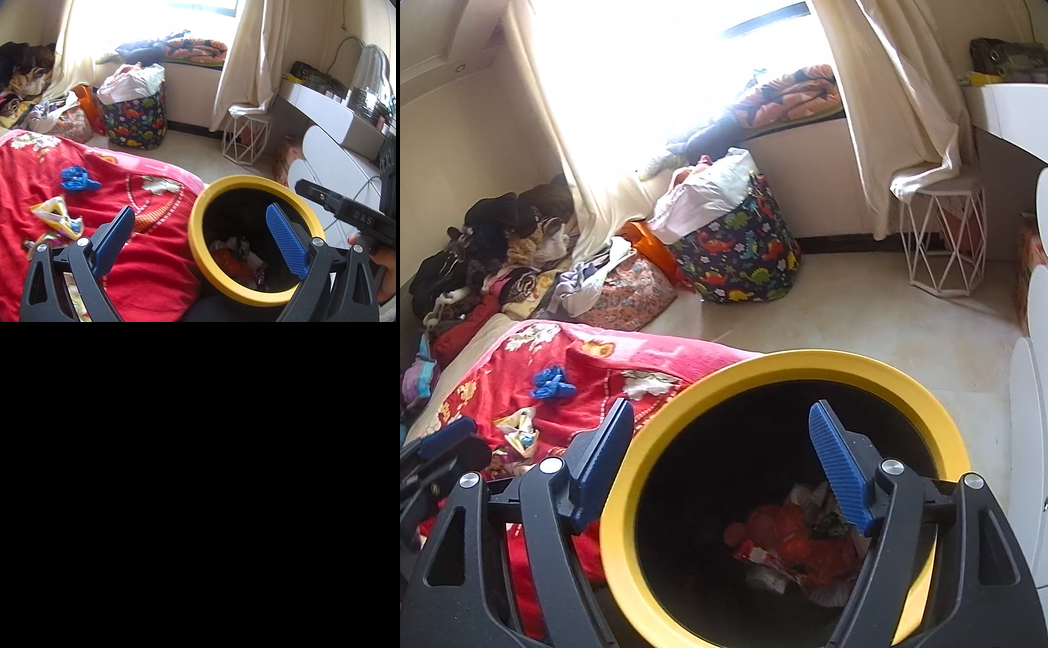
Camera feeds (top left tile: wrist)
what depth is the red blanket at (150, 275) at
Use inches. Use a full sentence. In this image, the depth of the red blanket at (150, 275) is roughly 7.1 inches.
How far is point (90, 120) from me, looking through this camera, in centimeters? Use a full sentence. Point (90, 120) lies at roughly 132.5 centimeters from the camera.
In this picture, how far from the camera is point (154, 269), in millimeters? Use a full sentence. The estimated depth of point (154, 269) from the camera is 188 millimeters.
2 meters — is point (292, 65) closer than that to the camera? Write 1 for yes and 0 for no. 1
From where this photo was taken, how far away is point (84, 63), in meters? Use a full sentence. Measured from the camera, point (84, 63) is 1.134 meters away.
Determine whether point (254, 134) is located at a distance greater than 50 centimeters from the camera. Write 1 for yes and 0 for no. 1
